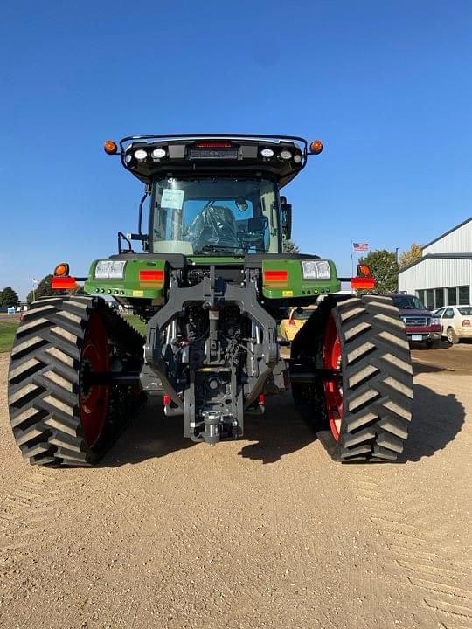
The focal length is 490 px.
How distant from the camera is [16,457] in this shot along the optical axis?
194 inches

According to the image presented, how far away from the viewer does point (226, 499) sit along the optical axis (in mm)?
3867

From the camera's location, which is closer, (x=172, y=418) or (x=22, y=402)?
(x=22, y=402)

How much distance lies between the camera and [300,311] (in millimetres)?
6145

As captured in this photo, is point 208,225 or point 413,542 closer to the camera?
point 413,542

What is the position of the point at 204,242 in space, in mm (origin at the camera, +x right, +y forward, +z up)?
(-340, 5387, 790)

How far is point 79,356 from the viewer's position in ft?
13.6

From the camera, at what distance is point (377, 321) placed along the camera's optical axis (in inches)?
174

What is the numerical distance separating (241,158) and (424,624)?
4324 millimetres

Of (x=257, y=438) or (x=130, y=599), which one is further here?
(x=257, y=438)

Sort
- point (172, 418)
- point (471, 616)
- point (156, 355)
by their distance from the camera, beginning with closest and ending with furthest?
point (471, 616)
point (156, 355)
point (172, 418)

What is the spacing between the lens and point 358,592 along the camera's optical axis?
8.62ft

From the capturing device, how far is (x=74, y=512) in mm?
3617

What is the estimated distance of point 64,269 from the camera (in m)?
4.89

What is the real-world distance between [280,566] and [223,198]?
3.84 metres

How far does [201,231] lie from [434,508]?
3.49 m

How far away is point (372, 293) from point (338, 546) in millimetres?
2836

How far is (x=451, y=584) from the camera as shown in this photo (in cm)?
270

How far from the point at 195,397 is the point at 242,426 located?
471mm

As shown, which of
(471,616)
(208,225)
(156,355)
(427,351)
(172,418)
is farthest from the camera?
(427,351)

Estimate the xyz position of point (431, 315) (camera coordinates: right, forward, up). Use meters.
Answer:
(7.24, 18.22, -0.05)

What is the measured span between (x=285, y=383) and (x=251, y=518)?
44.3 inches

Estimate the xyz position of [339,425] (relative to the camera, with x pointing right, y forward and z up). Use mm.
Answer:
(1080, 5125, -1153)
